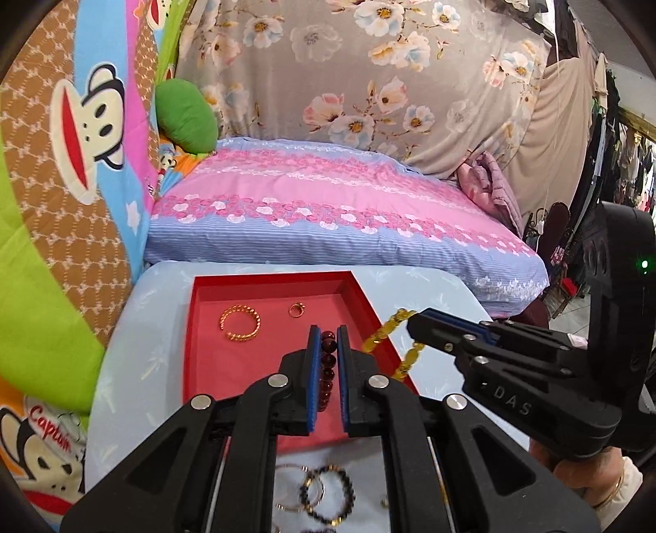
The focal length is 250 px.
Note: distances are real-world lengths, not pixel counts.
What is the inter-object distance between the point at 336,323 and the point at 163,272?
0.311 m

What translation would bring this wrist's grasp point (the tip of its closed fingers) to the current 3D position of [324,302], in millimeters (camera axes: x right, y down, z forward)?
(-4, 23, 270)

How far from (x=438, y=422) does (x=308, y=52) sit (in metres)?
1.190

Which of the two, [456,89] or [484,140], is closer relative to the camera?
[456,89]

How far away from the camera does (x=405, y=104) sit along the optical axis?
3.245 ft

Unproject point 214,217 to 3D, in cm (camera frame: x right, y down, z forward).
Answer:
(-23.2, -9.9, 47.1)

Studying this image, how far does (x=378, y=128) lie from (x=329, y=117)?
0.251 m

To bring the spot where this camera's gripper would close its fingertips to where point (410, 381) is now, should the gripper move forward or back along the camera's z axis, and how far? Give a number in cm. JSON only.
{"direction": "forward", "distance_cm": 11.8}

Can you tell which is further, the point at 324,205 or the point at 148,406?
the point at 324,205

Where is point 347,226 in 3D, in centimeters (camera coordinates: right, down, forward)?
(4.3, -8.7, 55.3)

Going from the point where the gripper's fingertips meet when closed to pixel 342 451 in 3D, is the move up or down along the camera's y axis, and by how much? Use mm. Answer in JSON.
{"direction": "down", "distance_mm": 166}

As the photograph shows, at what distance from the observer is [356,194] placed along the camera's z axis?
729 mm

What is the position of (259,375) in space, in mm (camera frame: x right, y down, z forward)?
(-83, 132, 278)

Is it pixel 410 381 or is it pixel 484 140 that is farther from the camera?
pixel 484 140

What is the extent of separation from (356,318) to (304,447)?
207 millimetres

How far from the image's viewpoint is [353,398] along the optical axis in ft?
0.236

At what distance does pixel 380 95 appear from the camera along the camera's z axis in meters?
0.954

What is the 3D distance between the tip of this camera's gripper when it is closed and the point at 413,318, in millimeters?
68

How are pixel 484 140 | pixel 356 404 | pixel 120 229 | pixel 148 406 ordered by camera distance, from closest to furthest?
pixel 356 404, pixel 148 406, pixel 120 229, pixel 484 140

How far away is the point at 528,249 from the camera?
78.9cm

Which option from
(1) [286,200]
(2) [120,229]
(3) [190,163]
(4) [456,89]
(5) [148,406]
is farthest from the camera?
(4) [456,89]

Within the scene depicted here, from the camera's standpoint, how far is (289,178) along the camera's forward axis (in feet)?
2.391

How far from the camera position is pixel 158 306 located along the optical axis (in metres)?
0.319

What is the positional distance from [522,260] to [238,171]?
0.990 meters

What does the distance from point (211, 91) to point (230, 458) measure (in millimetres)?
1177

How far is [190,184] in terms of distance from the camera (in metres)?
0.578

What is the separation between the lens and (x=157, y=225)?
16.40 inches
